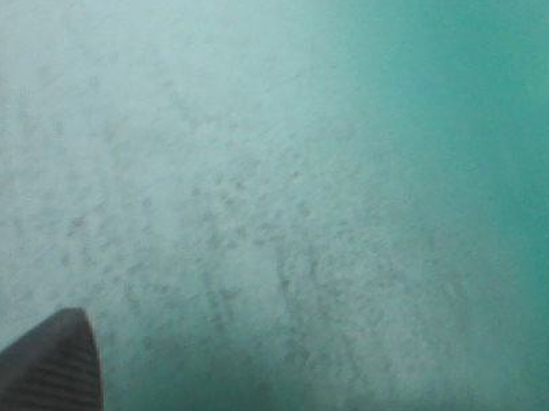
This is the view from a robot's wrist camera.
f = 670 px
- What's the additional depth of the spot at (387, 124) compared with the spot at (70, 202)? Reply in plain English.
- Something like 0.189 metres.
- Please give distance of the spot at (304, 344) from the spot at (518, 222). Reply in plain English.
- About 0.288 metres, straight-line.
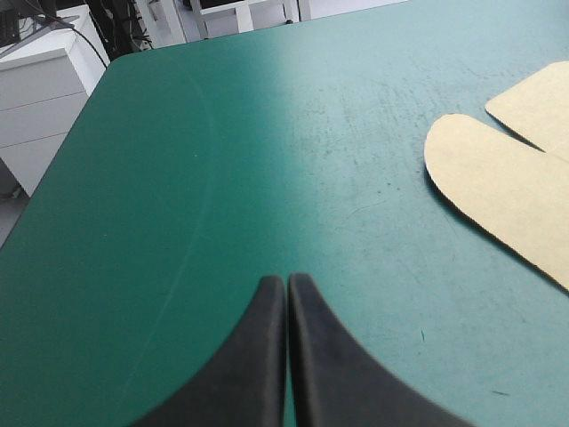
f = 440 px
- Please give distance of the spot at (84, 208) from the spot at (109, 68). Reply in plain English.
- About 0.350 metres, straight-line.
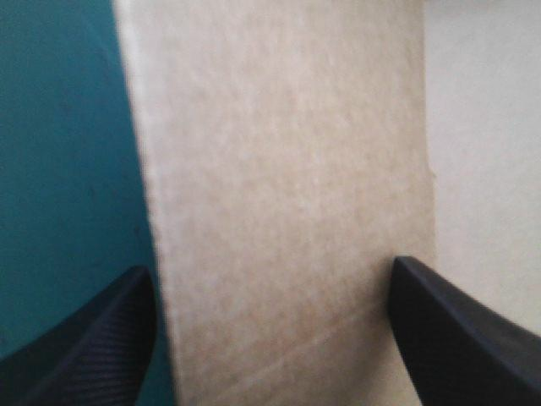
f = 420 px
- Please give distance of the spot at (51, 211) from the spot at (32, 14). Reply in plain English.
- About 0.083 metres, straight-line.
